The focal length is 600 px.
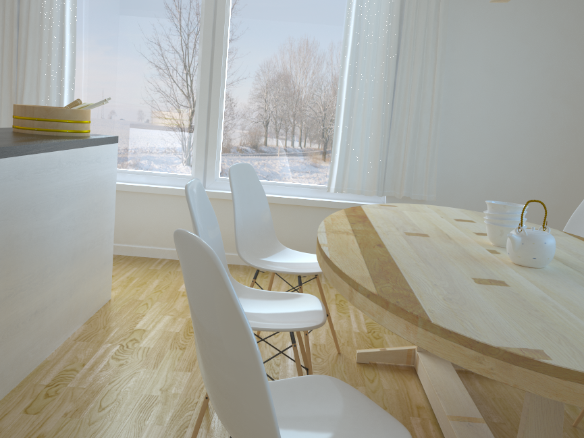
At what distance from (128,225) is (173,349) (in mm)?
1848

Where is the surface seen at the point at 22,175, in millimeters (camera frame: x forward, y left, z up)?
(2266, 1019, 167)

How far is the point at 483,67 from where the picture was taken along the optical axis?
13.9 ft

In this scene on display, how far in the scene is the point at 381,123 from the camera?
4200 millimetres

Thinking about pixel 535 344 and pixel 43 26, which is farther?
pixel 43 26

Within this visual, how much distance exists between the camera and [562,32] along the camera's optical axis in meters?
4.19

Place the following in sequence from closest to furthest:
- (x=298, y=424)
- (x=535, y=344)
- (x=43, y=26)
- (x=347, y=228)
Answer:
(x=535, y=344) < (x=298, y=424) < (x=347, y=228) < (x=43, y=26)

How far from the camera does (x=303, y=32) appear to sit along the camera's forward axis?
432 centimetres

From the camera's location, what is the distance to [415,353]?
285 cm

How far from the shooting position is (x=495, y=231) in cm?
216

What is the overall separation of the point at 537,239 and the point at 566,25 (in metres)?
2.99

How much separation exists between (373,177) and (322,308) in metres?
2.26

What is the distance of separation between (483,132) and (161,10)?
253 cm

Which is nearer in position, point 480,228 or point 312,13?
point 480,228

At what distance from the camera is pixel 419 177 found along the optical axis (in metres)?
4.30

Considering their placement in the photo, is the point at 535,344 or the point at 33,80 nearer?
the point at 535,344

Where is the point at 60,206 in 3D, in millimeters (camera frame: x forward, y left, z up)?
(2653, 1024, 58)

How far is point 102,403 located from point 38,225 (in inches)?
29.6

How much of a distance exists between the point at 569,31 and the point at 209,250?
403 cm

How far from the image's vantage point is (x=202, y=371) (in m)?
1.32

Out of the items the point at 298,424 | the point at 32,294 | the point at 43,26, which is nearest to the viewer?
the point at 298,424

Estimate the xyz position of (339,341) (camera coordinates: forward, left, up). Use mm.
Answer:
(3146, -250, -634)

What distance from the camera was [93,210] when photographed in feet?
10.1
